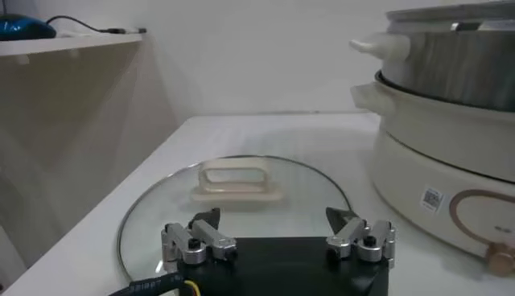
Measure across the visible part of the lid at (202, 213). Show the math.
True size ~ 28.4 cm
Opposite edges: (118, 233), (334, 182)
Apparent size = sqrt((334 - 118)**2 + (233 - 182)**2) = 222 px
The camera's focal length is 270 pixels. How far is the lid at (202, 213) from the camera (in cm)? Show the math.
Distance = focal length * true size / apparent size = 270 * 28.4 / 222 = 34.5 cm
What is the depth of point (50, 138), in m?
0.768
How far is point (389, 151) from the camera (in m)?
0.303
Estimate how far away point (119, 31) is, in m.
0.569
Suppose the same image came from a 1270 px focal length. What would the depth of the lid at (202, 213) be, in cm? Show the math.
Distance = focal length * true size / apparent size = 1270 * 28.4 / 222 = 162.5 cm
